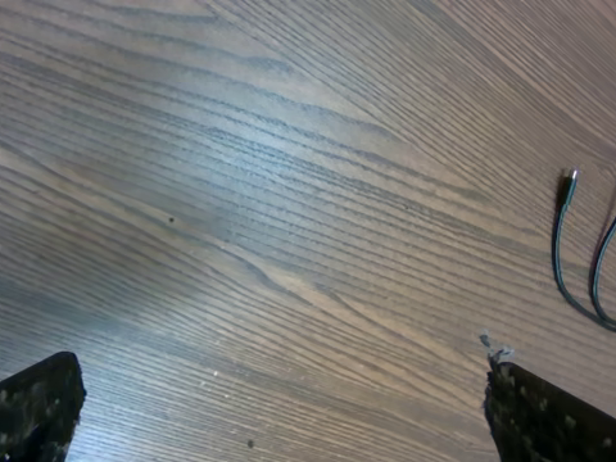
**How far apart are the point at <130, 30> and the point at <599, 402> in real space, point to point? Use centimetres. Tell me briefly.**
The distance separating the point at <130, 30> and the point at <599, 402> is roughly 53.7 centimetres.

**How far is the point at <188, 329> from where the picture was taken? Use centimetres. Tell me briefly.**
The estimated depth of the point at <188, 329> from the camera is 27.0 centimetres.

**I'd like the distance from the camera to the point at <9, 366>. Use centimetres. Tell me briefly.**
The point at <9, 366> is at a depth of 23.6 centimetres.

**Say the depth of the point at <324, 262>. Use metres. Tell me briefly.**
Looking through the camera, the point at <324, 262> is about 0.297 metres away.

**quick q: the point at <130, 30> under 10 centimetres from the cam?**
no

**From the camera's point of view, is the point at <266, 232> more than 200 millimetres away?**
yes

